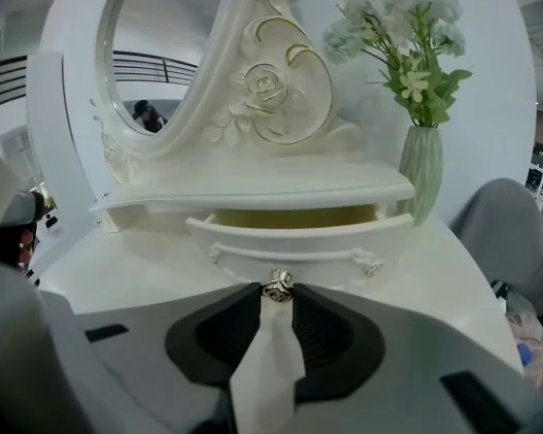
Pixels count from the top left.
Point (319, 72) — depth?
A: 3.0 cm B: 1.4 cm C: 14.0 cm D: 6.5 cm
C
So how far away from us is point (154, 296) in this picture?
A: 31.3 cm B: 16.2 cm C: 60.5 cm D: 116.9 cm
B
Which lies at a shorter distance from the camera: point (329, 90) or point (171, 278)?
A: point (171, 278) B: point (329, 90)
B
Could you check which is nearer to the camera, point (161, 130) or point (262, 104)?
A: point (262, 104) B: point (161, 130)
A
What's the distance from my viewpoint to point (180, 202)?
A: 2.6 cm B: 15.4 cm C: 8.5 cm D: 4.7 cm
B
